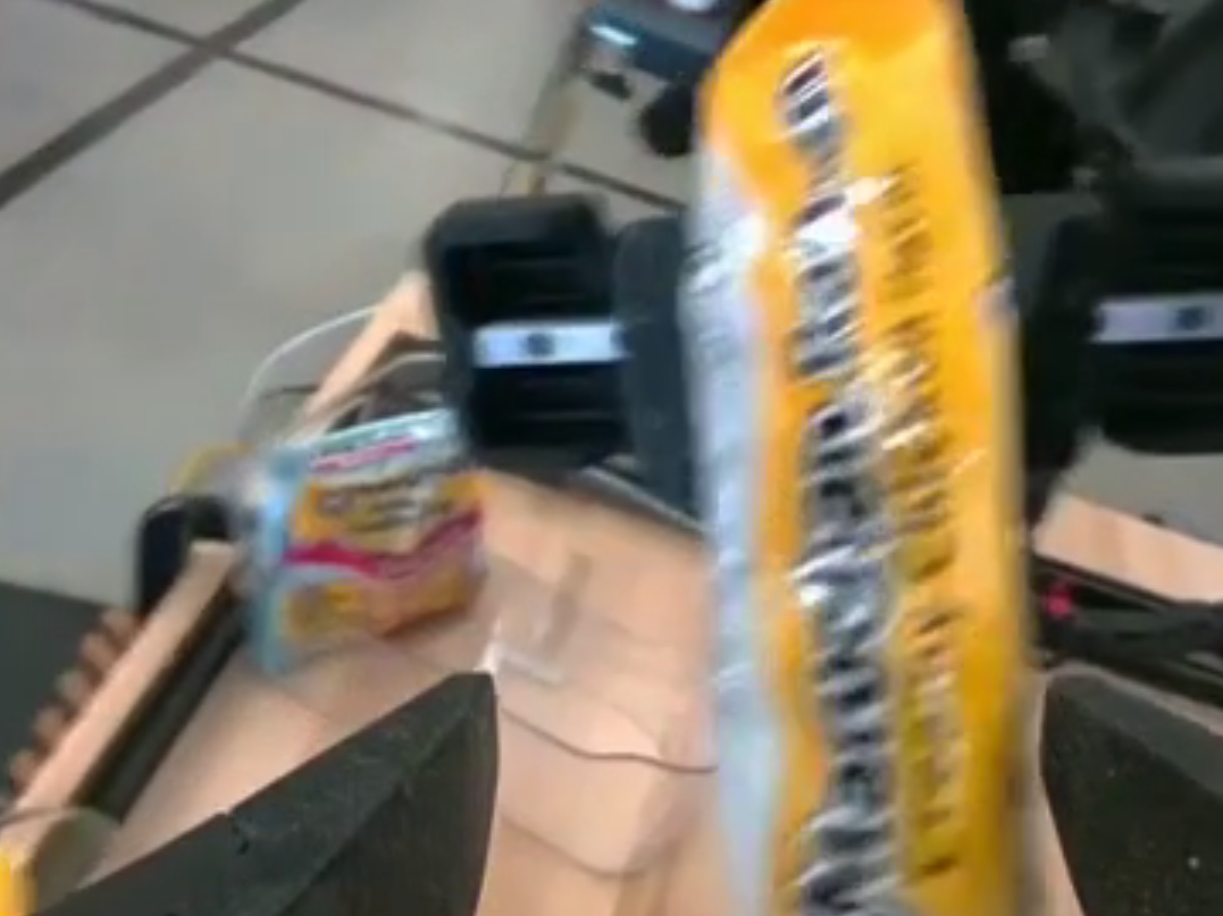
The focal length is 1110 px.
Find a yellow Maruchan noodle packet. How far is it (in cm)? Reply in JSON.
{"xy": [849, 301], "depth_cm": 12.4}
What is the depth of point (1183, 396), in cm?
23.8
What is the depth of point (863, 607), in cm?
12.0
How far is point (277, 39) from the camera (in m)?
2.987
